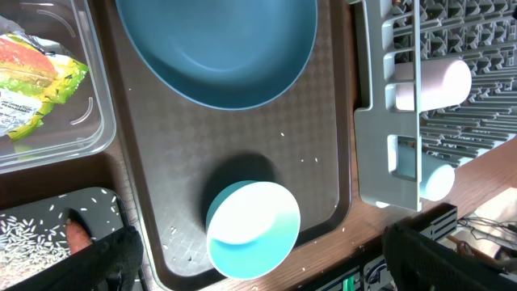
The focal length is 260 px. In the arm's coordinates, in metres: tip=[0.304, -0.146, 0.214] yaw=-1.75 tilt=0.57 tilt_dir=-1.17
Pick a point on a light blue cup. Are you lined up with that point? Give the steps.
Light blue cup: at (246, 259)
Where the gripper would land: (164, 148)
Gap right in the image ≈ 0.088 m
Gap up in the image ≈ -0.146 m
Image right, in the arm's axes = (cos(yaw), sin(yaw)) = (cos(-1.75), sin(-1.75)) = (-0.178, -0.984)
Image up, in the arm's axes = (-sin(yaw), cos(yaw)) = (0.984, -0.178)
Move = gap right * image right + gap up * image up = 0.088 * (-0.178, -0.984) + (-0.146) * (0.984, -0.178) = (-0.159, -0.061) m
Goal = tip + move = (0.304, -0.146) + (-0.159, -0.061) = (0.145, -0.207) m
Distance to move = sqrt((-0.159)^2 + (-0.061)^2) = 0.170 m
Lined up (within 0.02 m)? 0.170 >= 0.02, so no
